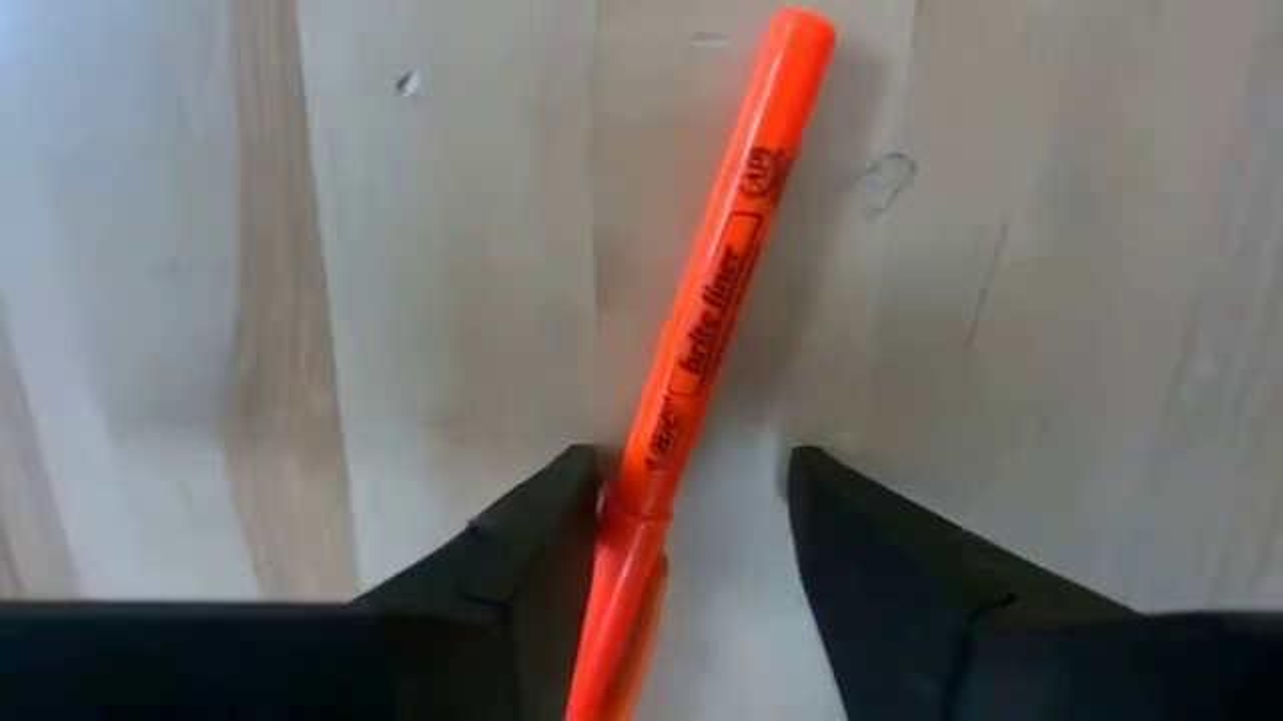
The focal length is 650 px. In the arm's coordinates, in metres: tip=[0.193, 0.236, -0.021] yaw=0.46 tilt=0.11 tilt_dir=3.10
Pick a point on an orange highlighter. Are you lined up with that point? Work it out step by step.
Orange highlighter: pixel (706, 329)
Where the gripper would land: (706, 479)
Error right in the image: about -0.001 m
Error up in the image: about 0.030 m
Image right, in the arm's axes = (cos(yaw), sin(yaw)) = (cos(0.46), sin(0.46)) = (0.896, 0.444)
Image up, in the arm's axes = (-sin(yaw), cos(yaw)) = (-0.444, 0.896)
Move = error right * image right + error up * image up = -0.001 * (0.896, 0.444) + 0.030 * (-0.444, 0.896) = (-0.014, 0.026) m
Target = tip + move = (0.193, 0.236) + (-0.014, 0.026) = (0.179, 0.262) m
Distance to move = sqrt((-0.014)^2 + 0.026^2) = 0.030 m
Lined up (within 0.02 m)? 0.030 >= 0.02, so no
